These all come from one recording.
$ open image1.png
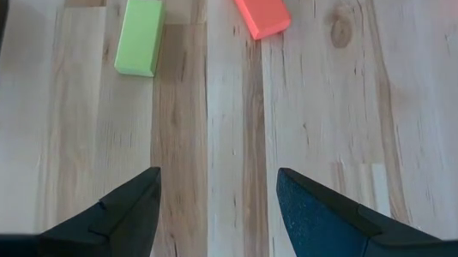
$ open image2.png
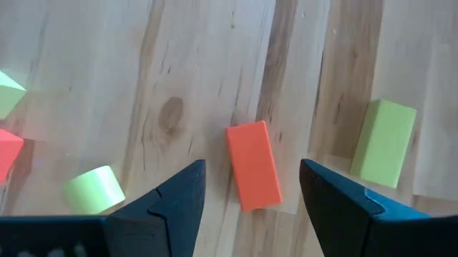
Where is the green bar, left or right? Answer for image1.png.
left
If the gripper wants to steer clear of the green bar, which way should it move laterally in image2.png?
right
